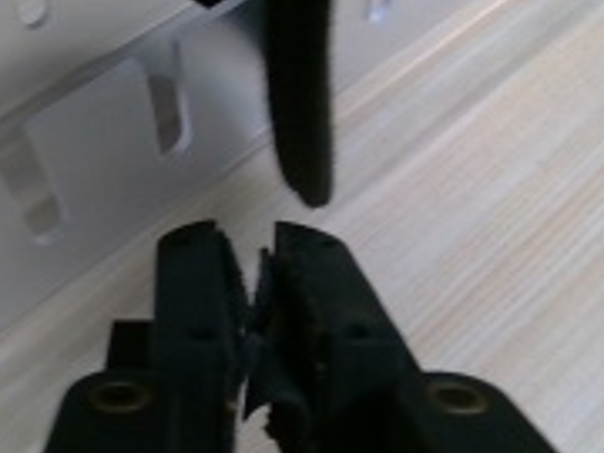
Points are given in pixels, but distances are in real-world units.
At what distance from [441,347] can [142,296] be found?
0.274 feet

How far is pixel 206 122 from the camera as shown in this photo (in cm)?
19.5

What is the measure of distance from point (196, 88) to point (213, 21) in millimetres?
21

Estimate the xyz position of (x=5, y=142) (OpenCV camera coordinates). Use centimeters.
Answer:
(-6.1, -1.7, 14.2)

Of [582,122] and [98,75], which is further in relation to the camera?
[582,122]

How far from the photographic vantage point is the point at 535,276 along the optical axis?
0.731 feet

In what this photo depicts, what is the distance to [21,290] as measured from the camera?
7.28 inches

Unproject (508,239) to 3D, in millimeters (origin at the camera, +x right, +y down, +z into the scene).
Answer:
(60, 4, 228)

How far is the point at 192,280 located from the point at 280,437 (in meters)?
0.023

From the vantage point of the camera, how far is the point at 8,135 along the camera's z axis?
141mm

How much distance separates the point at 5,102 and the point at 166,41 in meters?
0.089

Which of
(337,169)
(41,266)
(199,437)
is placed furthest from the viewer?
(337,169)

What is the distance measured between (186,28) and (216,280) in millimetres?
83

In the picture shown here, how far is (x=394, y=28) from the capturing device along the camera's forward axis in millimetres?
247

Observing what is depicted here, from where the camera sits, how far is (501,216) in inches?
9.13

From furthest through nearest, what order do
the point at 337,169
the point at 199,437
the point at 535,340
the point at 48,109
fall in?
the point at 337,169
the point at 535,340
the point at 48,109
the point at 199,437

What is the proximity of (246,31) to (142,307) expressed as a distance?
0.079 m

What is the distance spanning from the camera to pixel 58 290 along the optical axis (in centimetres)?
19.9

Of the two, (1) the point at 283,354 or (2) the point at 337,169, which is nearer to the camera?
(1) the point at 283,354

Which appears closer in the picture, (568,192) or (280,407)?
(280,407)

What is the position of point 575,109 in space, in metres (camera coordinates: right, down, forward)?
(0.088, -0.039, 0.259)

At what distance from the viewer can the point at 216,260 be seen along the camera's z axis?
0.104 m

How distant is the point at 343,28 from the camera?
223 millimetres
